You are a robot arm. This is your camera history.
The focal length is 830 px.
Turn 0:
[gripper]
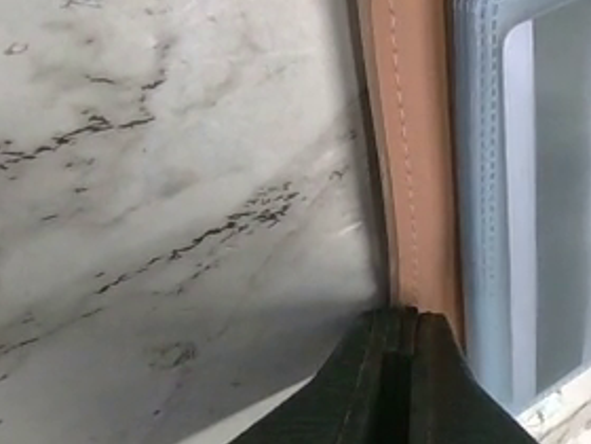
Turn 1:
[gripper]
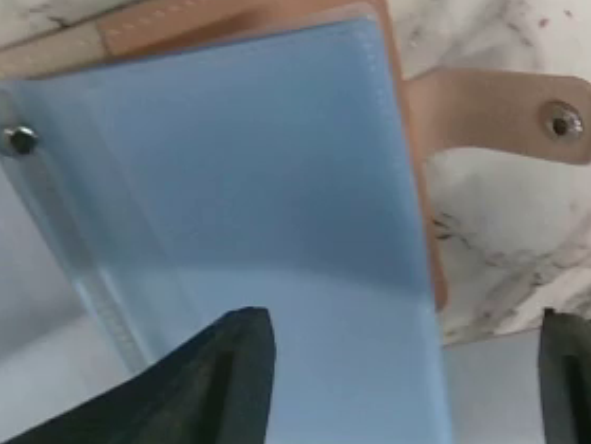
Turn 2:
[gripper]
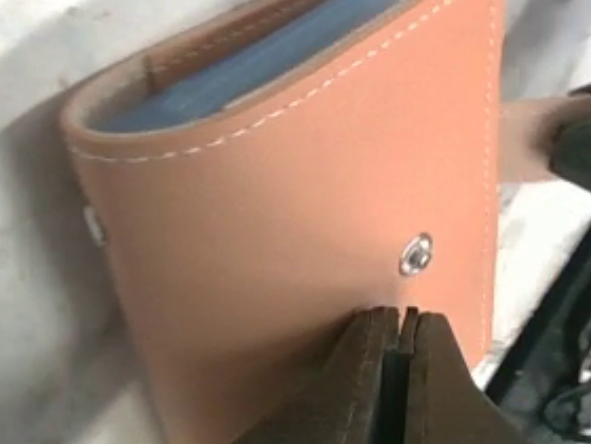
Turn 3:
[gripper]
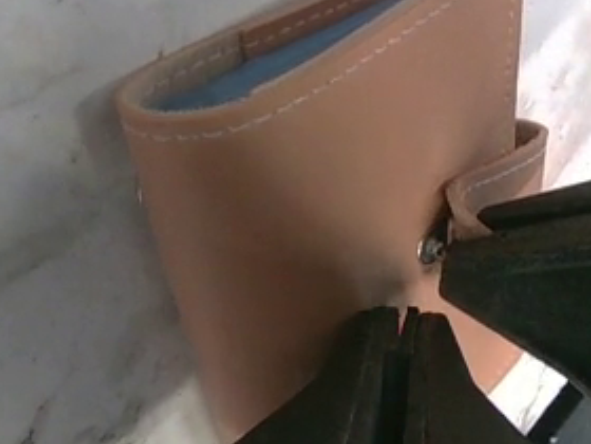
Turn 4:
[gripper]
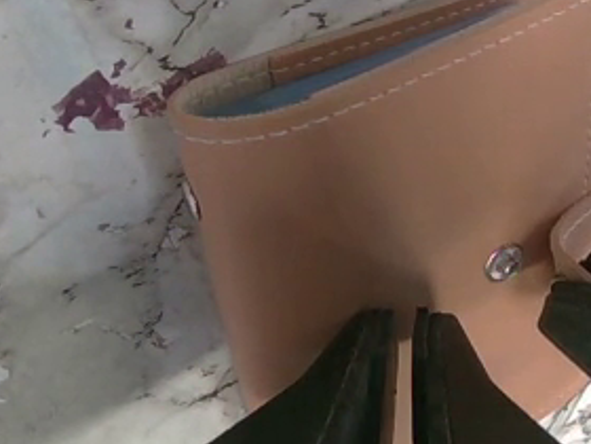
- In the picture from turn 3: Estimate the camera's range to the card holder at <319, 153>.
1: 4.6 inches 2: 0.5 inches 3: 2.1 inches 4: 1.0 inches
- 1
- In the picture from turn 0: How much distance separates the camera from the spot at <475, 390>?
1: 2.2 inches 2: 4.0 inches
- 2
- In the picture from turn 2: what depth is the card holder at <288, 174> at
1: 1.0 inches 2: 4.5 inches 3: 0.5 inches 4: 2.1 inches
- 2
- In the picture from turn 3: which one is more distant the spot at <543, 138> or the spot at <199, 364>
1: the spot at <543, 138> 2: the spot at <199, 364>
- 1
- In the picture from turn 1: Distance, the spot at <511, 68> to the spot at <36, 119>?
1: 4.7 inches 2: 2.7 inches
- 1
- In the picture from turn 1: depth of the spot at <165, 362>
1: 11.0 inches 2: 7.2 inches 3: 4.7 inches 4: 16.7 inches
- 3
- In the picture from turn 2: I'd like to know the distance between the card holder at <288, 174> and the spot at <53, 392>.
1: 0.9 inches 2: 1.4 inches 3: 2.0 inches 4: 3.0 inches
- 3
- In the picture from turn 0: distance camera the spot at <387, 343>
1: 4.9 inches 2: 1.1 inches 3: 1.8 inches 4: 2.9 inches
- 1
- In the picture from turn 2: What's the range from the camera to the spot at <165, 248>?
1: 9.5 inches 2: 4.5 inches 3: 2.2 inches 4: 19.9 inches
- 2
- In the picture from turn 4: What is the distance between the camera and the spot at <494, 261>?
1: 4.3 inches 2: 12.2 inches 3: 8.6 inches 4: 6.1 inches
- 4
